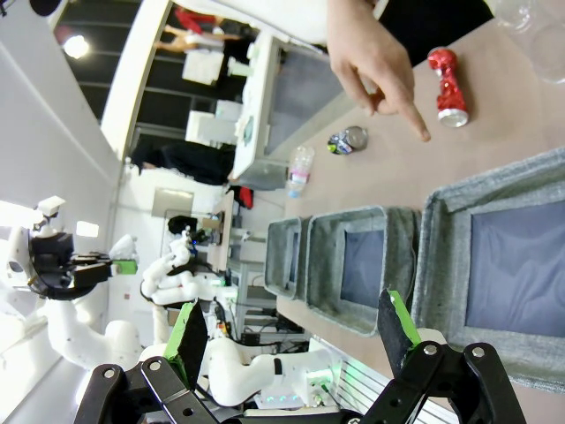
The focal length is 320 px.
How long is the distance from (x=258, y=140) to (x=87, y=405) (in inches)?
73.11

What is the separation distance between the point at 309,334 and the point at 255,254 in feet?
3.07

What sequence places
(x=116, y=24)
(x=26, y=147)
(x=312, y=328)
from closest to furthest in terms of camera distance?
(x=312, y=328)
(x=26, y=147)
(x=116, y=24)

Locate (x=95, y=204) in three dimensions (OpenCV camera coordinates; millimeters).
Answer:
(-2783, -210, 4307)

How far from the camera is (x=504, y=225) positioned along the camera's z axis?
1.137 feet

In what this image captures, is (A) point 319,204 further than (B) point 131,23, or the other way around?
(B) point 131,23

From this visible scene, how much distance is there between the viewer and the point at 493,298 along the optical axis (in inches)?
13.64

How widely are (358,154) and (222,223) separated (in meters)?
1.83

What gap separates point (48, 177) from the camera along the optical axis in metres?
2.52

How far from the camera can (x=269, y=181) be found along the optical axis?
250.3 centimetres

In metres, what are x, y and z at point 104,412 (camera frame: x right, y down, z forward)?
(-0.051, 0.056, 0.071)

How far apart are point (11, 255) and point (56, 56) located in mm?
2809

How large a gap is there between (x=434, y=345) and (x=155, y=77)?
6.90 metres

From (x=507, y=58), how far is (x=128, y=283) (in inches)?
239.94

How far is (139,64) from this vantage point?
534.2 centimetres

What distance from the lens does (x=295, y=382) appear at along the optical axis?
93.8 cm

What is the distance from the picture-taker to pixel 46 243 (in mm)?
410

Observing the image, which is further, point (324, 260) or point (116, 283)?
point (116, 283)

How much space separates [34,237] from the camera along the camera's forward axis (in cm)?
39.8

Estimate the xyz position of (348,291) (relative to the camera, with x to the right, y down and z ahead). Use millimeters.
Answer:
(152, 163, 704)

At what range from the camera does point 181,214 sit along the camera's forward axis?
6164mm

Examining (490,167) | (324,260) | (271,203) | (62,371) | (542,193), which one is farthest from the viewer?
(271,203)

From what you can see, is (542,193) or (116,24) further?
(116,24)
